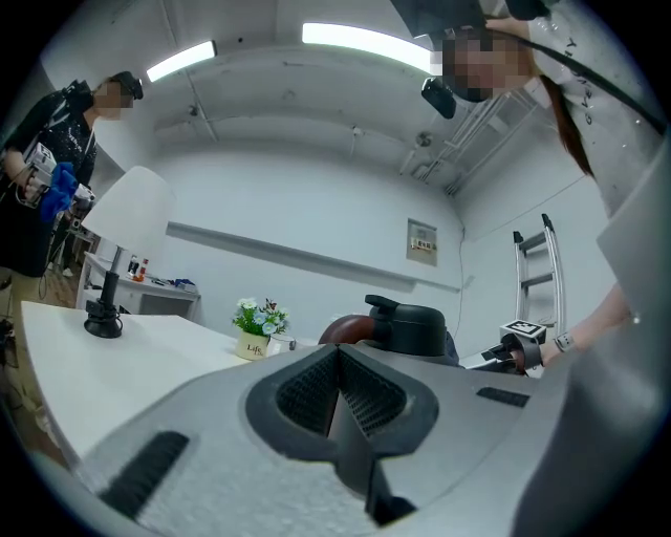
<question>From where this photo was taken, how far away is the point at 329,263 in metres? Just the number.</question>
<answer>1.77</answer>
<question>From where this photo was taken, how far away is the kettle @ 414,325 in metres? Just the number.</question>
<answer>0.14</answer>
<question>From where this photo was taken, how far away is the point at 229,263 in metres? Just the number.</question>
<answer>1.61</answer>
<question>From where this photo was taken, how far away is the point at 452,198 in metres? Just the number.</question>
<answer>2.22</answer>
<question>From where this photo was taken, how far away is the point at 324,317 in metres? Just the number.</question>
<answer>1.63</answer>
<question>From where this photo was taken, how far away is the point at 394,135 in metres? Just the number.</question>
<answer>1.70</answer>
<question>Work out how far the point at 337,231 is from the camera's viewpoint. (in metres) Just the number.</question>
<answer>1.75</answer>
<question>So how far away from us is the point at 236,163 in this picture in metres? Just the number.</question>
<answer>1.81</answer>
